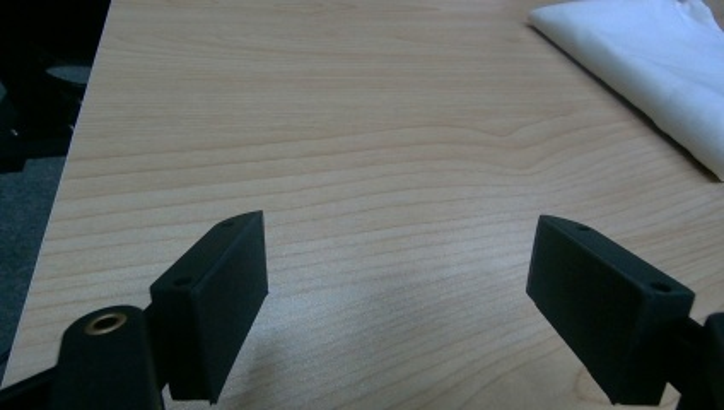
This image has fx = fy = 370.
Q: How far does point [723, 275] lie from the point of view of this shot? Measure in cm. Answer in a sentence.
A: The camera sees point [723, 275] at a depth of 15.4 cm.
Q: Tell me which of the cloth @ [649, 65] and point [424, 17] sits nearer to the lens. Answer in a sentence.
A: In the comparison between the cloth @ [649, 65] and point [424, 17], the closer to the camera is the cloth @ [649, 65].
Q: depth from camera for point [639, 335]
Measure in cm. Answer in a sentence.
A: Relative to the camera, point [639, 335] sits at a depth of 6.5 cm.
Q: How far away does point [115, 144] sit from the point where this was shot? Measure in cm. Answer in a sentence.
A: As far as I can tell, point [115, 144] is 15.4 cm from the camera.
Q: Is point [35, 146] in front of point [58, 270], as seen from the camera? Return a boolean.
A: false
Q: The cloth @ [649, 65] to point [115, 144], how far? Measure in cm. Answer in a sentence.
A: The actual distance between the cloth @ [649, 65] and point [115, 144] is close to 30.3 cm.
